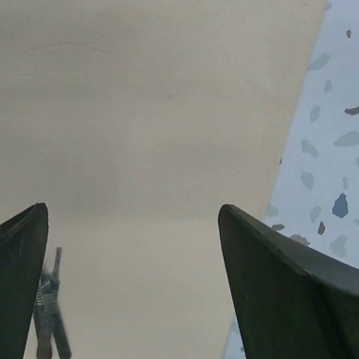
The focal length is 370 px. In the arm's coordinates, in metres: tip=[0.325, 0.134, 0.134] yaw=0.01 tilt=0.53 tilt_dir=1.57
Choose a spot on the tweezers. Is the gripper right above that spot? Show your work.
Tweezers: pixel (48, 314)
Spot straight below the gripper: (133, 134)
Gap right in the image ≈ -0.076 m
Gap up in the image ≈ -0.164 m
Image right, in the arm's axes = (cos(yaw), sin(yaw)) = (cos(0.01), sin(0.01)) = (1.000, 0.010)
Image up, in the arm's axes = (-sin(yaw), cos(yaw)) = (-0.010, 1.000)
Move = gap right × image right + gap up × image up = -0.076 × (1.000, 0.010) + (-0.164) × (-0.010, 1.000) = (-0.074, -0.165) m
Target = tip + move = (0.325, 0.134) + (-0.074, -0.165) = (0.251, -0.031) m
Distance to move = √((-0.074)² + (-0.165)²) = 0.181 m
Lined up (within 0.02 m)? 0.181 ≥ 0.02, so no
